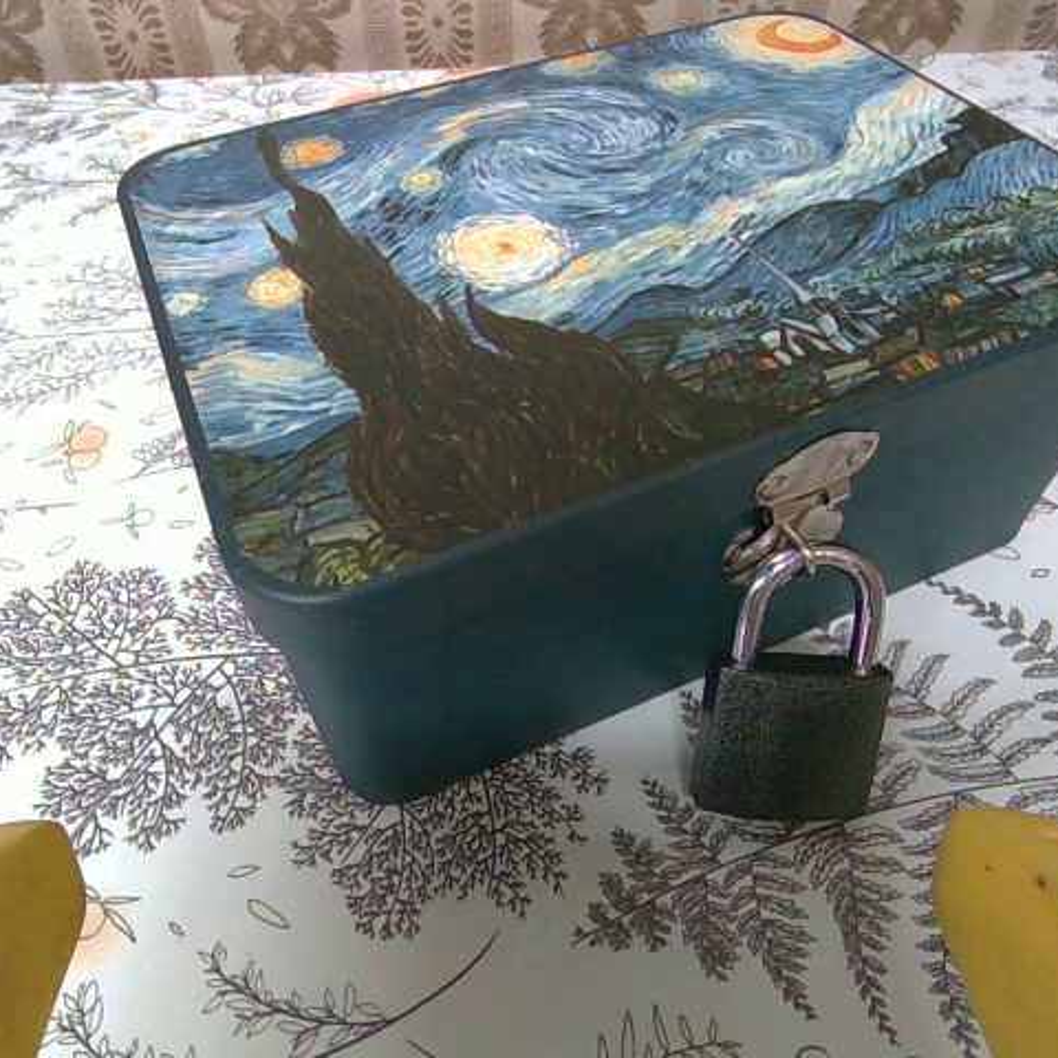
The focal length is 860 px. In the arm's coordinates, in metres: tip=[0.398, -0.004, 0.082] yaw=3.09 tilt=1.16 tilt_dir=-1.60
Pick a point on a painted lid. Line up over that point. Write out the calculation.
Painted lid: at (470, 303)
Spot straight below the gripper: (524, 1005)
Error right in the image ≈ -0.005 m
Error up in the image ≈ 0.089 m
Image right, in the arm's axes = (cos(yaw), sin(yaw)) = (cos(3.09), sin(3.09)) = (-0.999, 0.052)
Image up, in the arm's axes = (-sin(yaw), cos(yaw)) = (-0.052, -0.999)
Move = error right * image right + error up * image up = -0.005 * (-0.999, 0.052) + 0.089 * (-0.052, -0.999) = (0.000, -0.089) m
New position = tip + move = (0.398, -0.004) + (0.000, -0.089) = (0.398, -0.093) m
Distance to move = sqrt(0.000^2 + (-0.089)^2) = 0.089 m
Already lined up (within 0.02 m)? 0.089 >= 0.02, so no
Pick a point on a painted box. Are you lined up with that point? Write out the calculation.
Painted box: at (503, 329)
Spot straight below the gripper: (524, 1005)
Error right in the image ≈ 0.001 m
Error up in the image ≈ 0.081 m
Image right, in the arm's axes = (cos(yaw), sin(yaw)) = (cos(3.09), sin(3.09)) = (-0.999, 0.052)
Image up, in the arm's axes = (-sin(yaw), cos(yaw)) = (-0.052, -0.999)
Move = error right * image right + error up * image up = 0.001 * (-0.999, 0.052) + 0.081 * (-0.052, -0.999) = (-0.005, -0.081) m
New position = tip + move = (0.398, -0.004) + (-0.005, -0.081) = (0.393, -0.085) m
Distance to move = sqrt((-0.005)^2 + (-0.081)^2) = 0.081 m
Lined up (within 0.02 m)? 0.081 >= 0.02, so no
